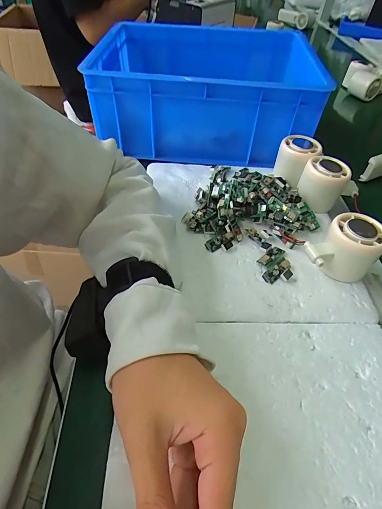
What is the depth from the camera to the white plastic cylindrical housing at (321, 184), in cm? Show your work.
Edges: (341, 160), (310, 209)
Actual span across the view ≈ 7.5 cm
Span in pixels = √((341 − 310)² + (209 − 160)²) = 58 px
Focal length ≈ 310 px
Distance from the camera = focal length × actual span / span in pixels = 310 × 7.5 / 58 = 40.1 cm
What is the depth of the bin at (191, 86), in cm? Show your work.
Edges: (80, 71), (335, 84)
Actual span across the view ≈ 42.9 cm
Span in pixels = √((335 − 80)² + (84 − 71)²) = 255 px
Distance from the camera = focal length × actual span / span in pixels = 310 × 42.9 / 255 = 52.2 cm
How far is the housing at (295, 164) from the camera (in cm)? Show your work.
Edges: (309, 136), (277, 176)
Actual span across the view ≈ 7.3 cm
Span in pixels = √((309 − 277)² + (176 − 136)²) = 51 px
Distance from the camera = focal length × actual span / span in pixels = 310 × 7.3 / 51 = 44.4 cm
